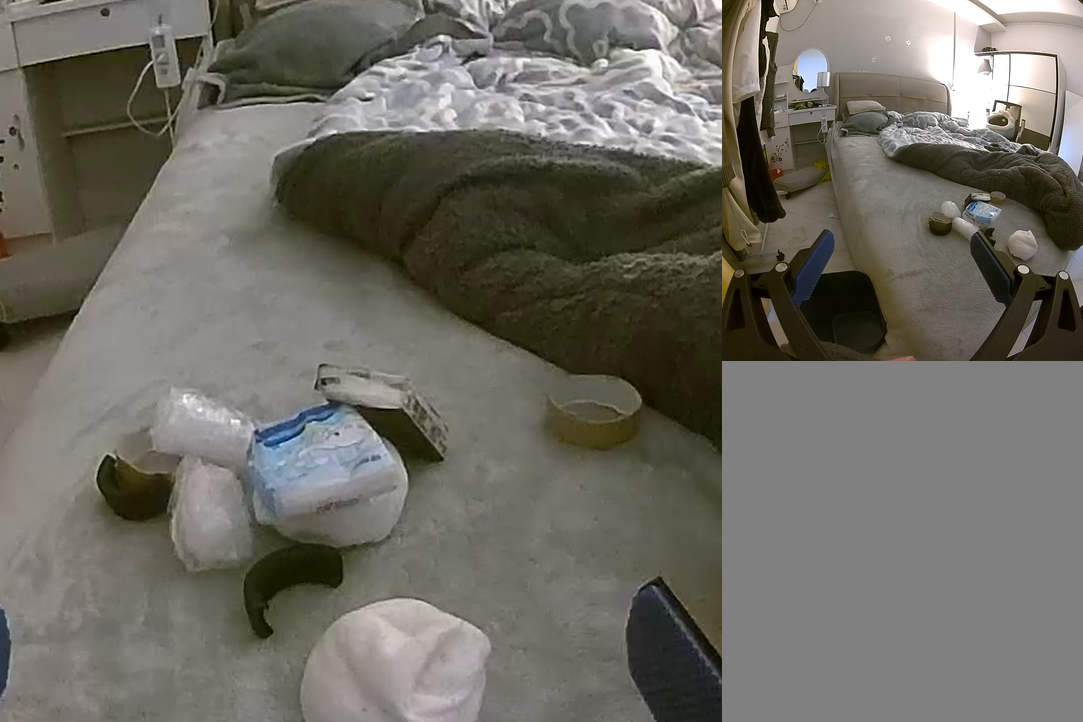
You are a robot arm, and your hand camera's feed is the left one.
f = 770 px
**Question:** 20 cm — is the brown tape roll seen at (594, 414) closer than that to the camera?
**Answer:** nope

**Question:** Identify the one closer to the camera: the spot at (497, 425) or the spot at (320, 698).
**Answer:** the spot at (320, 698)

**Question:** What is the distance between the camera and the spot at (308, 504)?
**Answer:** 32 cm

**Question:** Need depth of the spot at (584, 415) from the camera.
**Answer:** 42 cm

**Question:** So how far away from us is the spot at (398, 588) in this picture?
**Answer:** 33 cm

